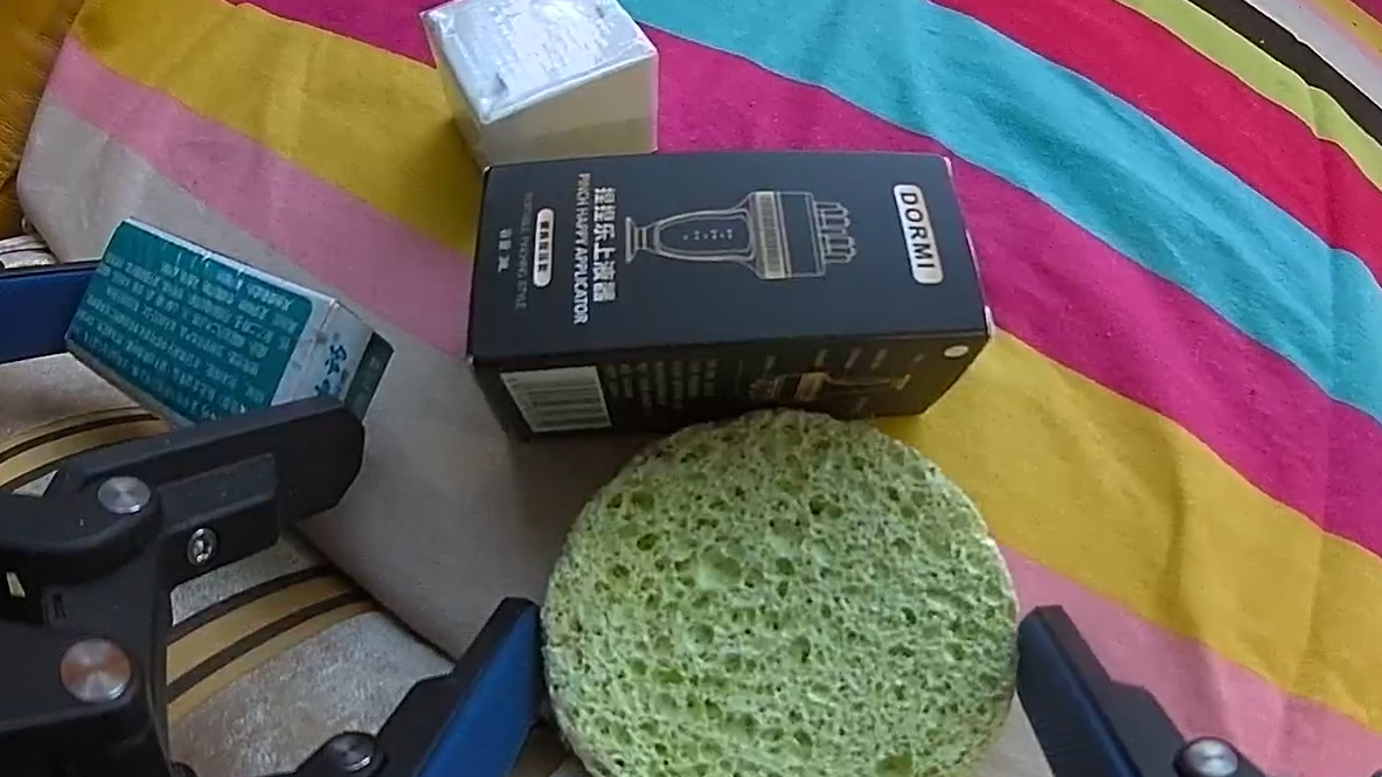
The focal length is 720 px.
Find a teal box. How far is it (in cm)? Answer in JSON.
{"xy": [199, 332], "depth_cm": 9.1}
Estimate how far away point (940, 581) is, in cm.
11.3
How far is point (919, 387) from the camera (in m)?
0.130
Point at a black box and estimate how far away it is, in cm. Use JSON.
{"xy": [659, 290], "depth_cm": 10.7}
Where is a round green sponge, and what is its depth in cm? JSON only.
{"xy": [783, 612], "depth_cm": 11.0}
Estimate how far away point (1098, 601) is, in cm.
13.7
